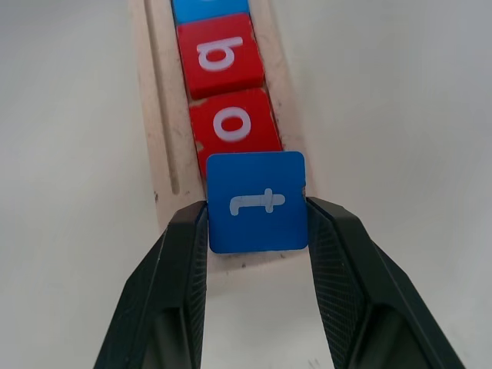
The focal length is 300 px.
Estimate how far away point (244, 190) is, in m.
0.10
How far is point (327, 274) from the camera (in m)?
0.08
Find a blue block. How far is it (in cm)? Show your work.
Position in the image: (257, 203)
Edges: (255, 153), (259, 251)
Size in the image = sqrt((259 - 255)**2 + (251 - 153)**2) = 98 px
Real size ~ 3.0 cm
Depth = focal length * real size / size in the image = 300 * 3.0 / 98 = 9.2 cm
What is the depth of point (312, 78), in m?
0.13
